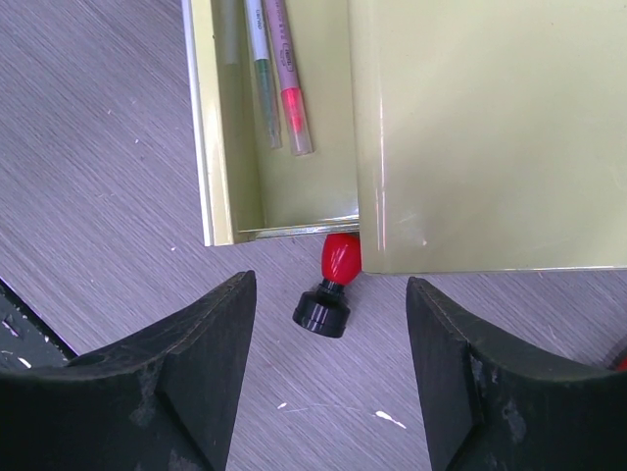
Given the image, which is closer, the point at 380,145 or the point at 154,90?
the point at 380,145

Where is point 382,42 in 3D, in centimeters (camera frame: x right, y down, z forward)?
(2.6, -7.2, 15.6)

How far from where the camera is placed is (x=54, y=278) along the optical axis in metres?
0.377

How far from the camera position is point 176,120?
357 mm

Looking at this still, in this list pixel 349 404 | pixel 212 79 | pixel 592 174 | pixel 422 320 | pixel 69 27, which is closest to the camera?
pixel 422 320

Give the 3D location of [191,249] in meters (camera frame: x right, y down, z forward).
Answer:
(-0.101, 0.012, 0.359)

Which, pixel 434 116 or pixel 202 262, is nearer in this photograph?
pixel 434 116

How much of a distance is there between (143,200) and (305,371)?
19.6 centimetres

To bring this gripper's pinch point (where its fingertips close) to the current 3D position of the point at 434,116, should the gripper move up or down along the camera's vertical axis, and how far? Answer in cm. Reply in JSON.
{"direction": "up", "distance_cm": 6.0}

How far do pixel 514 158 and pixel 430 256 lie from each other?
1.78 inches

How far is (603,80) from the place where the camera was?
135 mm

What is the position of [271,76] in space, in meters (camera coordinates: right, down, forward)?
(-0.025, -0.098, 0.262)

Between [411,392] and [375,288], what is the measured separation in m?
0.089

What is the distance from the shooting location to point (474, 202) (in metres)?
0.149

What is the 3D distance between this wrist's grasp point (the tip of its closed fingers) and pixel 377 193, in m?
0.040

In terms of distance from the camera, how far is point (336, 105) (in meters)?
0.259

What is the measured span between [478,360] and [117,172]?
0.359 meters

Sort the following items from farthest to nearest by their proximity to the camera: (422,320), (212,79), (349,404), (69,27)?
(69,27)
(349,404)
(212,79)
(422,320)

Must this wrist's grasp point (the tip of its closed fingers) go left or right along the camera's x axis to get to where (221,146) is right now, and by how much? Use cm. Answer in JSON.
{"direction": "left", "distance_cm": 5.0}

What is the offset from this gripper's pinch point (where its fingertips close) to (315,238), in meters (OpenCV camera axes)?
(-0.003, -0.015, 0.195)

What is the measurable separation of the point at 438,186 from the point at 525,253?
0.038 meters

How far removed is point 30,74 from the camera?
1.226ft

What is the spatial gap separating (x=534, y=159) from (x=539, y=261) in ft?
0.117

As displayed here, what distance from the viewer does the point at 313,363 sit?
348 mm

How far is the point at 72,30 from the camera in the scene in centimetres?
36.8

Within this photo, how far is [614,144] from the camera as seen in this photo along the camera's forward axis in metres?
0.135

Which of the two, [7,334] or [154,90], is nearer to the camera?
[154,90]
